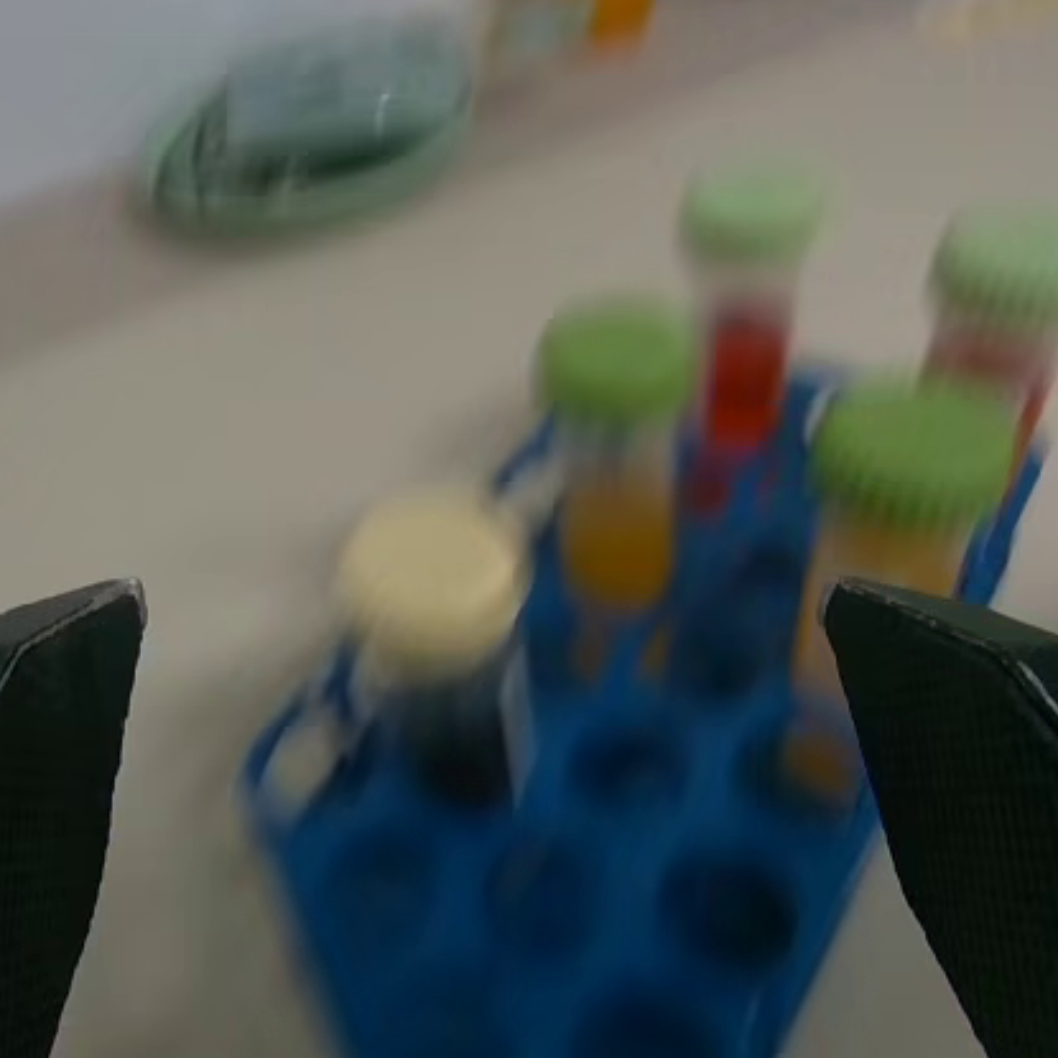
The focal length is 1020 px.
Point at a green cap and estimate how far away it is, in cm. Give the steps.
Pixel: (613, 355)
Edge pixels: (539, 362), (697, 362)
Apparent size = 697 - 539 = 158 px
Physical size ≈ 3.4 cm
Depth = focal length × physical size / apparent size = 1020 × 3.4 / 158 = 21.9 cm
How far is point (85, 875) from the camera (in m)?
0.084
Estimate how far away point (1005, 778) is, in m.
0.073
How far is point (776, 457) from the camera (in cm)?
28.9
